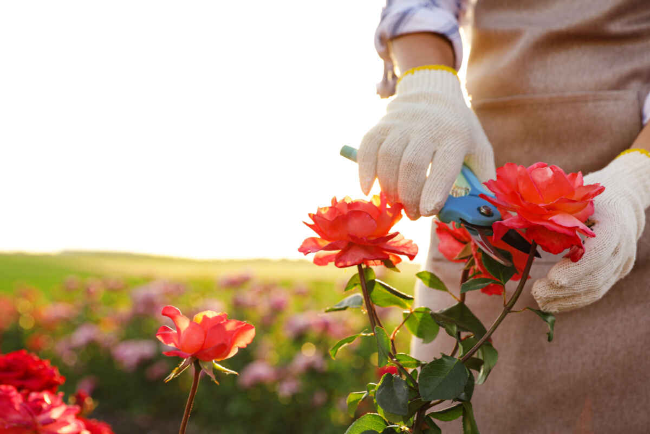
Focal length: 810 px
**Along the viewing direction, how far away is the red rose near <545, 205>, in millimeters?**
671 millimeters.

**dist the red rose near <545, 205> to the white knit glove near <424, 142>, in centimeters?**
19.5 centimeters.

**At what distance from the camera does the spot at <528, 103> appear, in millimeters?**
974 millimeters.

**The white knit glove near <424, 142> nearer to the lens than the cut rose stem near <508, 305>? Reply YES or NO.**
NO.

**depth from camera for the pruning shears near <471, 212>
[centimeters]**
76.7 centimeters.

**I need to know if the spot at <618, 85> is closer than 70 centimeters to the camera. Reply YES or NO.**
NO.

